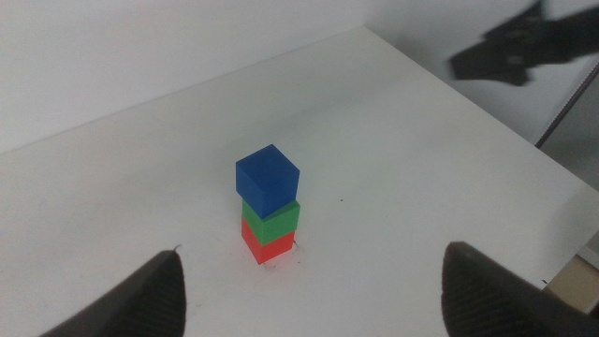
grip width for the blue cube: 69 mm
